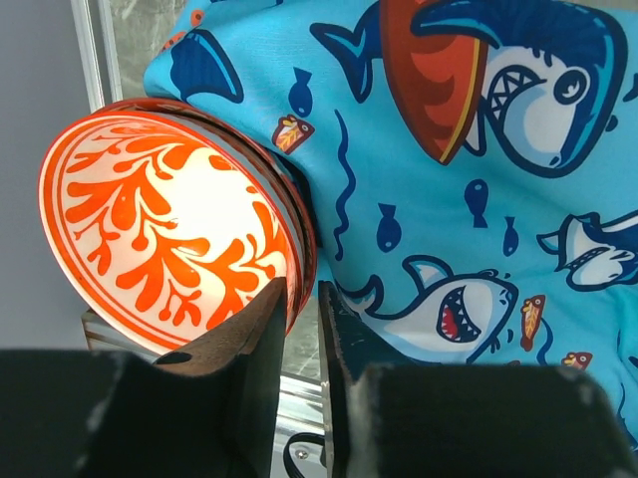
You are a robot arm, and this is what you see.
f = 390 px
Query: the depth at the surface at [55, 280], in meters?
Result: 0.257 meters
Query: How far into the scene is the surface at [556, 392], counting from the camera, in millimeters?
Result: 32 millimeters
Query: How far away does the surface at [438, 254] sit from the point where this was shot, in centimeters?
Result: 13.8 centimeters
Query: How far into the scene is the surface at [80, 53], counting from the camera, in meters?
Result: 0.217 meters
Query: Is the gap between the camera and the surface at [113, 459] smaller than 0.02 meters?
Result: no
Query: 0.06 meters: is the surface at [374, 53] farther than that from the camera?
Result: yes
